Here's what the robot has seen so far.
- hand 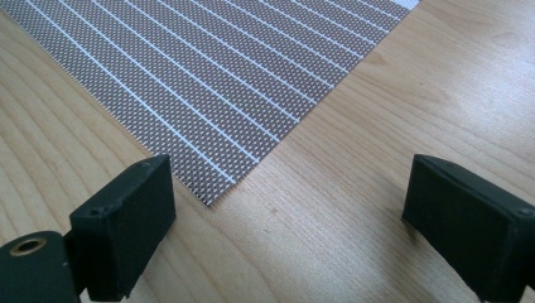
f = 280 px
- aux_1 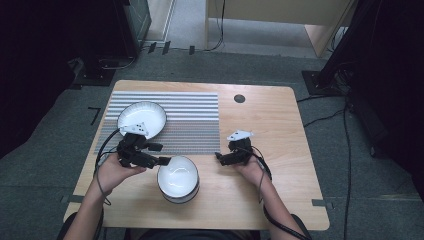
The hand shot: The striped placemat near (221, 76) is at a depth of 13.0 centimetres.
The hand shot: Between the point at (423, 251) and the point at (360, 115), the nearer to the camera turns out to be the point at (423, 251).
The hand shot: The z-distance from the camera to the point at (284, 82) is 12.8 centimetres.
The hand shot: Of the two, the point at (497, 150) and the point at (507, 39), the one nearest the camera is the point at (497, 150).
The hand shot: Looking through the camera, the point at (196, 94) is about 12.5 centimetres away.
